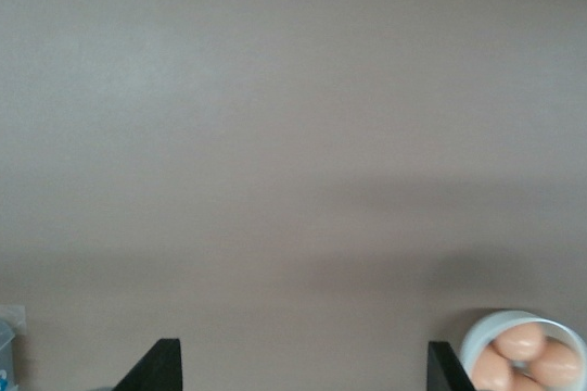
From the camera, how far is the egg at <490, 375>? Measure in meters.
From the viewpoint of this photo, the egg at <490, 375> is 0.391 m away.
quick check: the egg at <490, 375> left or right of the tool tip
Measured against the claw, the egg at <490, 375> lies right.
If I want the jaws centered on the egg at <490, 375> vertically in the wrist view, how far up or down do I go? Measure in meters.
In the gripper frame, the vertical correction needed to align with the egg at <490, 375> is 0.133 m down.
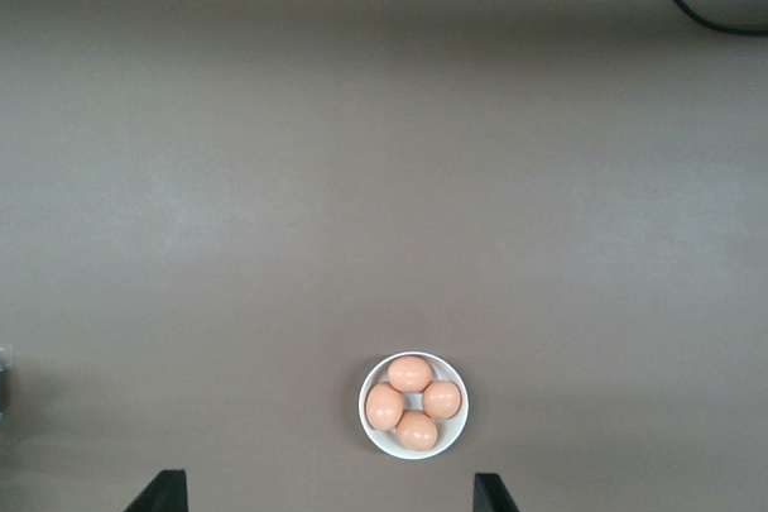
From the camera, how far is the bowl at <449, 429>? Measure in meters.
From the viewpoint of this photo, the bowl at <449, 429> is 0.537 m away.
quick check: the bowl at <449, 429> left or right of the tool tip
Measured against the claw, the bowl at <449, 429> lies right.
